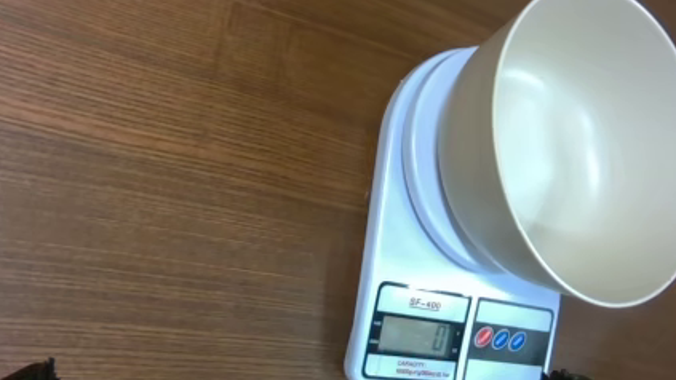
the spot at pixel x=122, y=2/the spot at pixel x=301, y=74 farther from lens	the spot at pixel x=301, y=74
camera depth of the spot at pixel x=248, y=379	26.9 cm
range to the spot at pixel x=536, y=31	29.6 cm
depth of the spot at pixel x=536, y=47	31.0 cm
